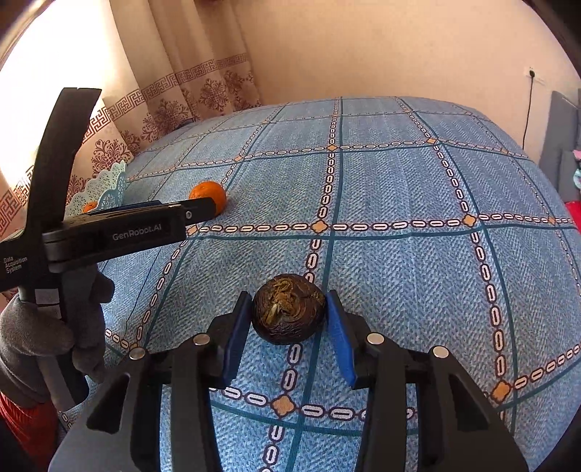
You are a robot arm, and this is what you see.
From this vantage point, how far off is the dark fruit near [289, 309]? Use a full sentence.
As far as I can tell, the dark fruit near [289, 309] is 0.107 metres from the camera.
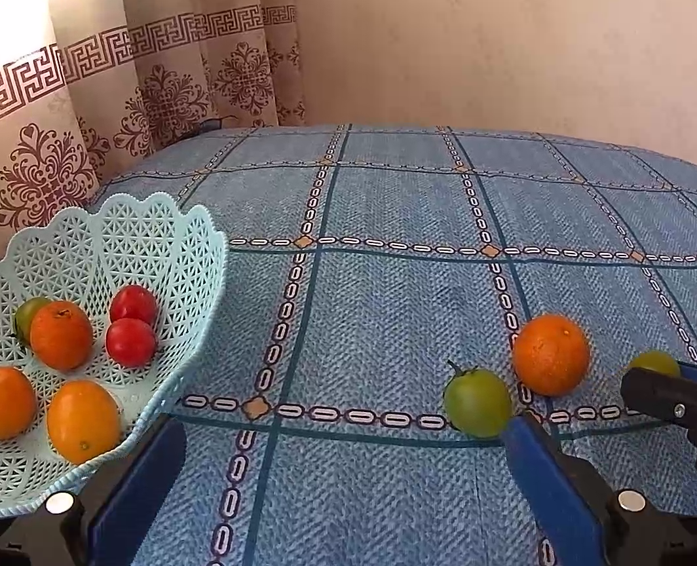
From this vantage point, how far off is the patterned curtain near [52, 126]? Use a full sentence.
As far as I can tell, the patterned curtain near [52, 126] is 0.300 metres from the camera.
